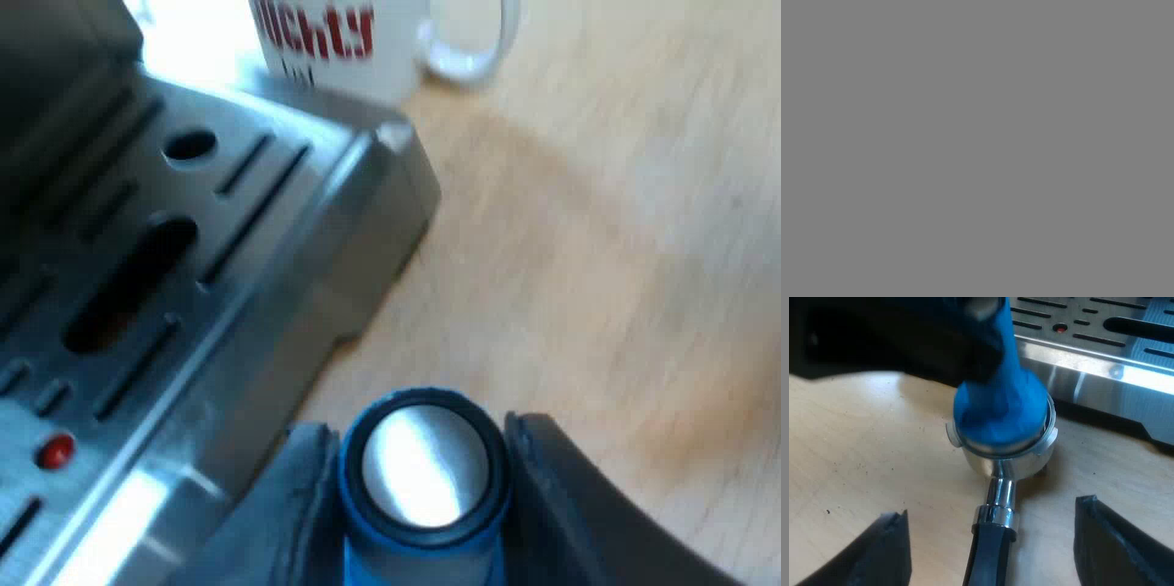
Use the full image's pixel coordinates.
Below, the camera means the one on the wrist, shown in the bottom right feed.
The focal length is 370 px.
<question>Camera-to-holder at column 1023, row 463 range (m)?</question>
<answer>0.203 m.</answer>
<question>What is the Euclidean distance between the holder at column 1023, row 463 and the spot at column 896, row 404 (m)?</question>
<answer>0.165 m.</answer>
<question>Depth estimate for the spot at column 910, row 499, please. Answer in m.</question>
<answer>0.262 m.</answer>
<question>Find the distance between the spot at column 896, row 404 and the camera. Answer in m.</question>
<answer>0.326 m.</answer>
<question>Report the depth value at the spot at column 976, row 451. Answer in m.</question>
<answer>0.200 m.</answer>
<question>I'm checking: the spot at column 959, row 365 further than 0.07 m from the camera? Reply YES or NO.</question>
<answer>YES.</answer>
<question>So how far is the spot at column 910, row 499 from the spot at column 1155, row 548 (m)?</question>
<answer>0.203 m.</answer>
